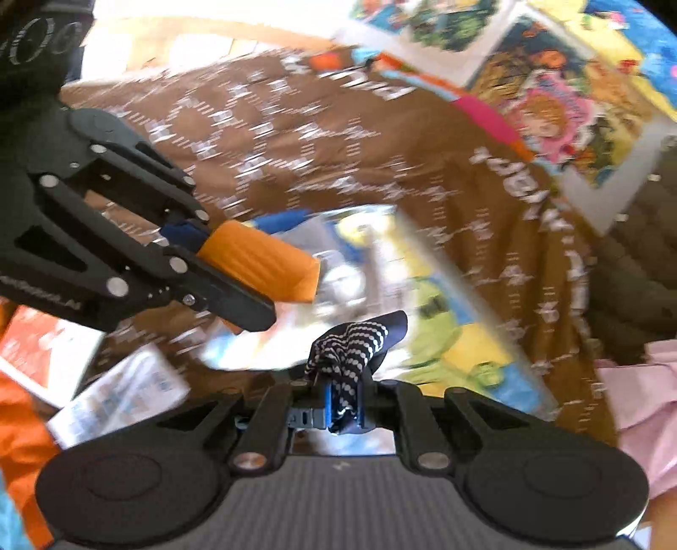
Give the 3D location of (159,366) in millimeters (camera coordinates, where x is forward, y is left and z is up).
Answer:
(205, 140, -55)

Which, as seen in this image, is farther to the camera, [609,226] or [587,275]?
[609,226]

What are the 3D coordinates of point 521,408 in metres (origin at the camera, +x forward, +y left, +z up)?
(0.312, -0.213, -0.136)

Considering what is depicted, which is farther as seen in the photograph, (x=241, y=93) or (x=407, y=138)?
(x=407, y=138)

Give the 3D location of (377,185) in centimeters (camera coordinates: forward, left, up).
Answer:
(46.5, -5.3, 16.7)

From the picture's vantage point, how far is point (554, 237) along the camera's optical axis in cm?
42.9

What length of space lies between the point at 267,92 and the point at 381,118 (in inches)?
8.37

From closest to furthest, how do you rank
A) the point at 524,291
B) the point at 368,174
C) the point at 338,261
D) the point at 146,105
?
the point at 338,261
the point at 146,105
the point at 524,291
the point at 368,174

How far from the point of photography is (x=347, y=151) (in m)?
0.471

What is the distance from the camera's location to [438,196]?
47.4 centimetres

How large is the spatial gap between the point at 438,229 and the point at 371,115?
9.66 inches

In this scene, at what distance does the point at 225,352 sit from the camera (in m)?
0.206

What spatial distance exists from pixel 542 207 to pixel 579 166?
19.32 inches

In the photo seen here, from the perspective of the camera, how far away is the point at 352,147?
47.4 cm

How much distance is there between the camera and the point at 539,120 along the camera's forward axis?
27.72 inches

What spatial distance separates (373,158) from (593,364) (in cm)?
47.1

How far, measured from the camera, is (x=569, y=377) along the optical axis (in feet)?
1.054

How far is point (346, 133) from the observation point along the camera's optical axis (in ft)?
1.569

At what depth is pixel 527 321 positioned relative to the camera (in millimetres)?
386

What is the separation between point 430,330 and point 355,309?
13.7cm

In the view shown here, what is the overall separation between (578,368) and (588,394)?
44mm

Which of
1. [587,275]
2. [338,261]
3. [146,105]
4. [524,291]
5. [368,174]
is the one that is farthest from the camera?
[587,275]

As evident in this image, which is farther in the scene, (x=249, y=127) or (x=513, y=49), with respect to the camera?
(x=513, y=49)
